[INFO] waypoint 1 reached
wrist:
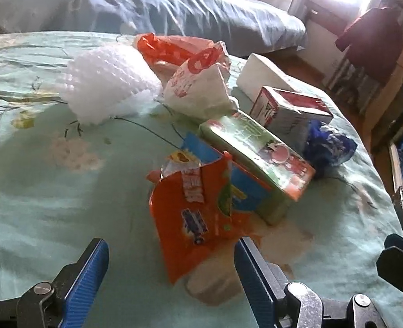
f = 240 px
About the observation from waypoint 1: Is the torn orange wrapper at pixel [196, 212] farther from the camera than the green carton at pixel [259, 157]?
No
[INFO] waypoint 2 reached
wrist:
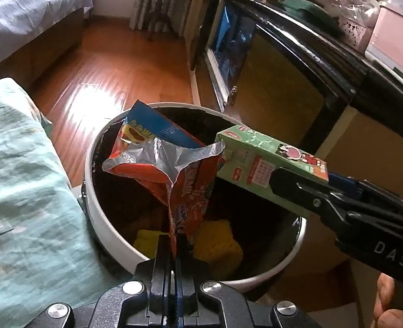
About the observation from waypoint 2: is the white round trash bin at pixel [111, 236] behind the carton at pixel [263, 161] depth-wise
No
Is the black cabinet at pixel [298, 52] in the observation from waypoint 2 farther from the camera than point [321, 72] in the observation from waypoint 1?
No
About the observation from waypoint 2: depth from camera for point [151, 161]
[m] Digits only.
0.11
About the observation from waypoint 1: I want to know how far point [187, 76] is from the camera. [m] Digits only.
0.19
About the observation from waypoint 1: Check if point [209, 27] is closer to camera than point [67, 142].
No
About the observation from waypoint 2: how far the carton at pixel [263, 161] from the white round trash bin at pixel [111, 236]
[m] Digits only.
0.11
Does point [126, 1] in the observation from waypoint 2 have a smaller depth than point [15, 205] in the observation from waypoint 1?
No
